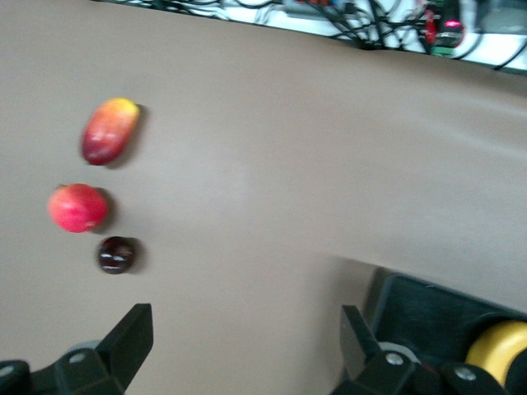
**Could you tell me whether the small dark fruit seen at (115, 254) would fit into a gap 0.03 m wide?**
nope

